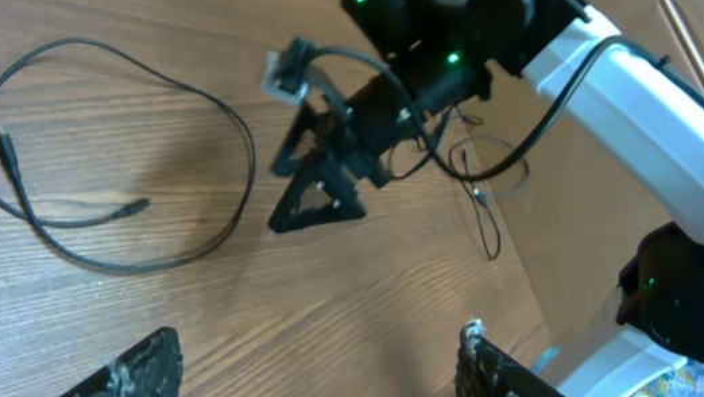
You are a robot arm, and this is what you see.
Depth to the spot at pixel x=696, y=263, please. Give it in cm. About 31 cm.
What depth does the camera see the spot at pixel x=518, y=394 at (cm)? About 7 cm.
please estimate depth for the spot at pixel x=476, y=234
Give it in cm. About 93 cm.
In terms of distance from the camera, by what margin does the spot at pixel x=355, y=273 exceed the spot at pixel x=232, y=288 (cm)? About 15 cm.
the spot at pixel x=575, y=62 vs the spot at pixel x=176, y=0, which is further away The spot at pixel x=176, y=0.
